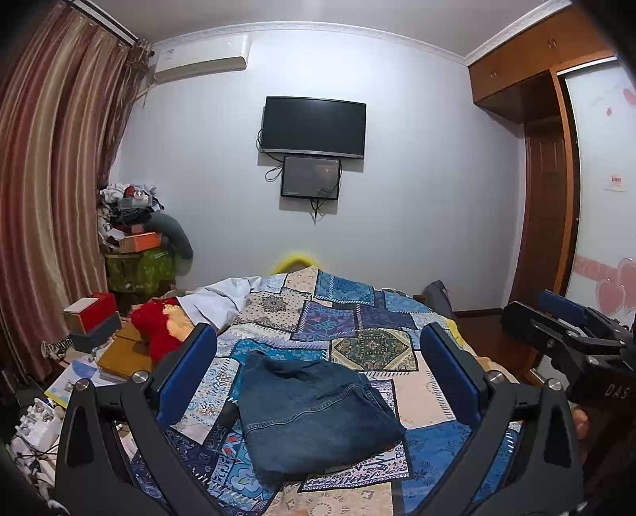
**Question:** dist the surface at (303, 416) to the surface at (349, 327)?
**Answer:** 0.436m

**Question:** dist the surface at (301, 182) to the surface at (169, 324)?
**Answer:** 1.316m

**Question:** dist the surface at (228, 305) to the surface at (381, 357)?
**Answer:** 0.586m

